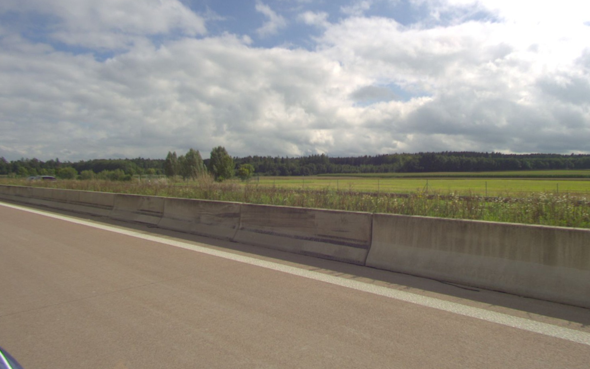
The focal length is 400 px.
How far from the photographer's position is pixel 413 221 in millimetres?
5844

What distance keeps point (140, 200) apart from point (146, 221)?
3.10 feet

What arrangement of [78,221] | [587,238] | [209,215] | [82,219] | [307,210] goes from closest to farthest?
[587,238]
[307,210]
[209,215]
[78,221]
[82,219]

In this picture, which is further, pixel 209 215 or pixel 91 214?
pixel 91 214

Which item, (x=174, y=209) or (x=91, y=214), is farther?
(x=91, y=214)

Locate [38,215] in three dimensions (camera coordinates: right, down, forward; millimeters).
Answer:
(-9461, 1085, 15720)

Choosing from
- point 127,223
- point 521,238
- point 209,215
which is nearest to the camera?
point 521,238

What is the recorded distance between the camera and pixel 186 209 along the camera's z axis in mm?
10508

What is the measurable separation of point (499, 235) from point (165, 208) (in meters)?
8.74

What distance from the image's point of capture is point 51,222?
13333mm

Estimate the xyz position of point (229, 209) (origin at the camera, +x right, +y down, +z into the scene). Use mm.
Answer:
(-1453, 523, 9168)

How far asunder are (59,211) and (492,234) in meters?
17.4

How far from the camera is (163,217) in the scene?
11.4m

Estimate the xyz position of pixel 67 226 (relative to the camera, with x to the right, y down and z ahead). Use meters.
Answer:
(-6.44, 1.15, 12.04)

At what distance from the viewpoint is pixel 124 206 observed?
13350 mm

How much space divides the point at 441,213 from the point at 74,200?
15532mm

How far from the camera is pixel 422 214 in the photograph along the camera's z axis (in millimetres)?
5927

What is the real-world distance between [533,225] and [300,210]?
399cm

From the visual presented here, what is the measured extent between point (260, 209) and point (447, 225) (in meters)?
4.07

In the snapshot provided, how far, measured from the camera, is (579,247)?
14.2 feet

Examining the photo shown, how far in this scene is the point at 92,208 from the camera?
1520 centimetres

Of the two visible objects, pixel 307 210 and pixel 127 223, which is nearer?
pixel 307 210

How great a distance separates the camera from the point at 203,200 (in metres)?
10.1
